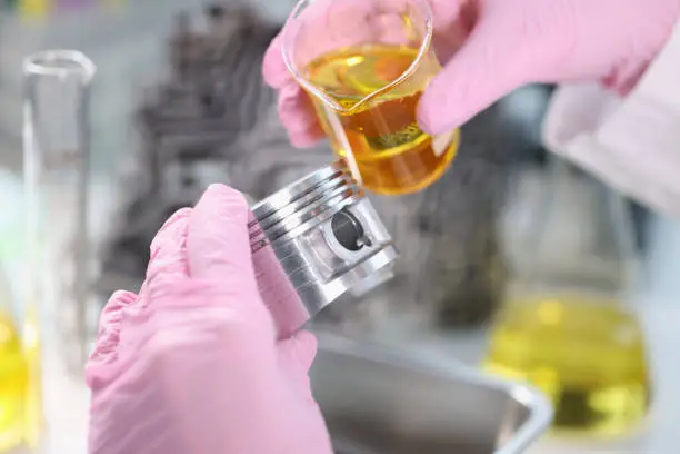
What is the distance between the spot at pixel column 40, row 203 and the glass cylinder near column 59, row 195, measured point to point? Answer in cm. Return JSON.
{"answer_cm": 1.4}

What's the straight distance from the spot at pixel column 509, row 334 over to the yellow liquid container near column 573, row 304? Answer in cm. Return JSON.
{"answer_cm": 4.0}

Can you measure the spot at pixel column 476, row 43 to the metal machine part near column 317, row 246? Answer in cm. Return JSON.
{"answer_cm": 14.3}

